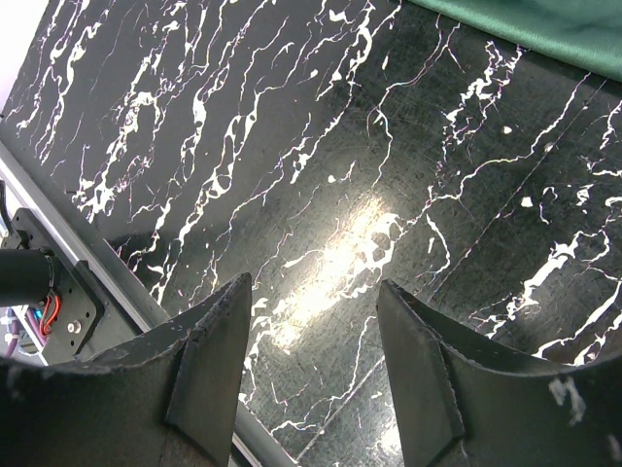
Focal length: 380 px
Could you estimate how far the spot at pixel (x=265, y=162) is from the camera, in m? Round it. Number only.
0.33
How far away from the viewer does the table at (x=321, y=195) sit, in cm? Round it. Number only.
30
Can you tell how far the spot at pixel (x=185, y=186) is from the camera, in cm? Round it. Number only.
36
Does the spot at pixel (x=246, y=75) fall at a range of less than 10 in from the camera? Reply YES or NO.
NO
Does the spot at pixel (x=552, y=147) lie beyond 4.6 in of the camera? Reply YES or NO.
YES
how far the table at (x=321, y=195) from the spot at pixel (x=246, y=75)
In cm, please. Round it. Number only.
14
